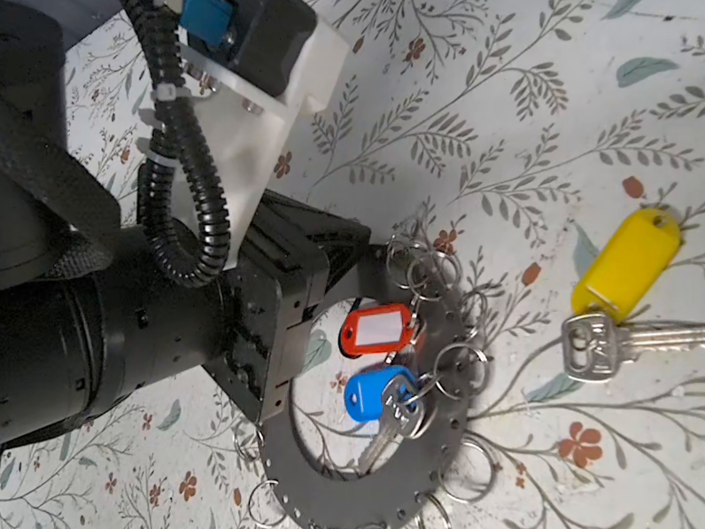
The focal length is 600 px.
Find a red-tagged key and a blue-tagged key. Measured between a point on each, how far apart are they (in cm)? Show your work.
Red-tagged key: at (381, 326), depth ~ 28.0 cm
Blue-tagged key: at (363, 400), depth ~ 28.5 cm
Difference across the image ~ 3.4 cm
Depth difference = 28.5 - 28.0 = 0.5 cm
Total distance = sqrt(difference across the image**2 + depth difference**2) = sqrt(3.4**2 + 0.5**2) = 3.4 cm
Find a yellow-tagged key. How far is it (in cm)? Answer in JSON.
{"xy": [640, 248], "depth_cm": 22.5}
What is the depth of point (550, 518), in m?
0.227
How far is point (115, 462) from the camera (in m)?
0.438
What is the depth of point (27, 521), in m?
0.503
